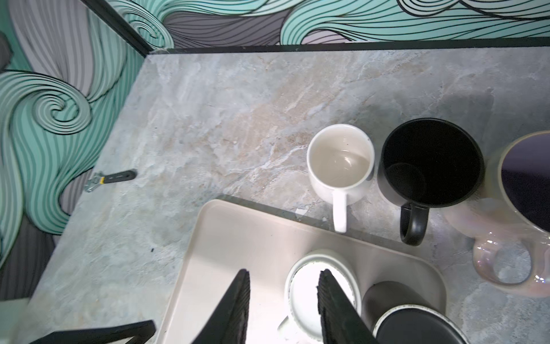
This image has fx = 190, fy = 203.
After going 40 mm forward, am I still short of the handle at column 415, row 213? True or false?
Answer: true
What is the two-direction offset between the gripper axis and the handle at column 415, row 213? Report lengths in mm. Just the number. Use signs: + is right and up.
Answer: 135, -37
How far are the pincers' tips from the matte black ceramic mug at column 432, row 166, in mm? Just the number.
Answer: 260
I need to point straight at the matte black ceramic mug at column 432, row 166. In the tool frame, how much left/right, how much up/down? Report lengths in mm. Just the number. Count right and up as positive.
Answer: 200, -24
